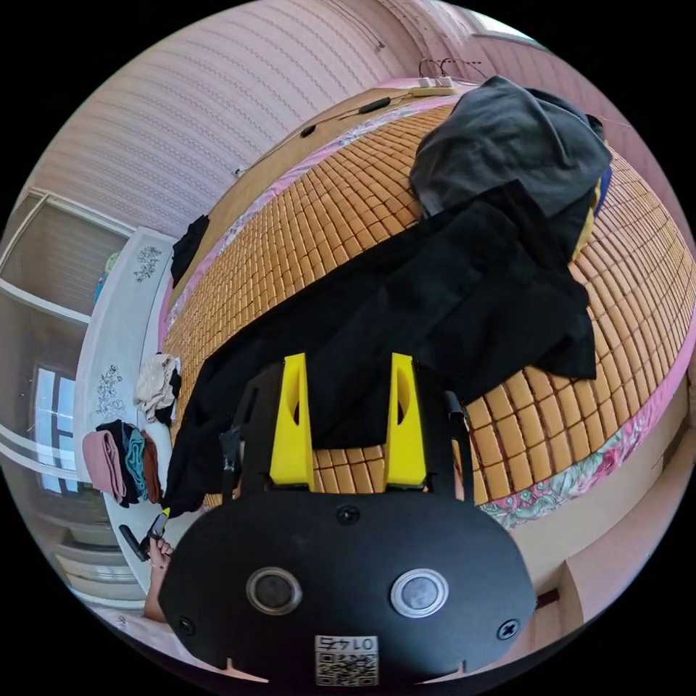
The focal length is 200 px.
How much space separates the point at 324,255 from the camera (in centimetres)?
33.2

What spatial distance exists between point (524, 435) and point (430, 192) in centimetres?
31.2

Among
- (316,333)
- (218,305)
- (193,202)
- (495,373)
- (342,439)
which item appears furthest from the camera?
(193,202)

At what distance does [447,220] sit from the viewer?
0.194m

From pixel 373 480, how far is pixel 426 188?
388mm

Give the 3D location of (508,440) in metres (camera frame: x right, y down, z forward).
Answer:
(0.153, 0.081, 0.151)

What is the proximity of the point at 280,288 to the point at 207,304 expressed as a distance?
405mm

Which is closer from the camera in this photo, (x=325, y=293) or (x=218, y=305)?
(x=325, y=293)

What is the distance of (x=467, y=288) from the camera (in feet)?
0.601

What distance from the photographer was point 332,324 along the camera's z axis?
10.80 inches

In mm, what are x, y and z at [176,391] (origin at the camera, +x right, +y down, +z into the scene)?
(-627, 129, 579)

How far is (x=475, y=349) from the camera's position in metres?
0.176

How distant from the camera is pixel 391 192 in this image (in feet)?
0.949

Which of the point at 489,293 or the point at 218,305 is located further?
the point at 218,305

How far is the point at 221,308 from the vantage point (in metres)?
0.510

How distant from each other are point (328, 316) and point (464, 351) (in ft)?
0.593

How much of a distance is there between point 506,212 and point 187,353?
0.888 meters

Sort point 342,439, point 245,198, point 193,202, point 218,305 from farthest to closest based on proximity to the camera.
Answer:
point 193,202 → point 245,198 → point 218,305 → point 342,439

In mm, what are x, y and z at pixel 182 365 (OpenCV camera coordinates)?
(-625, 33, 615)

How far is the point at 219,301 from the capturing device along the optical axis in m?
0.535

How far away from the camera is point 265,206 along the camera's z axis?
54.5cm

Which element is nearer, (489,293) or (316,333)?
(489,293)

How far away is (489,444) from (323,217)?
18.23 inches
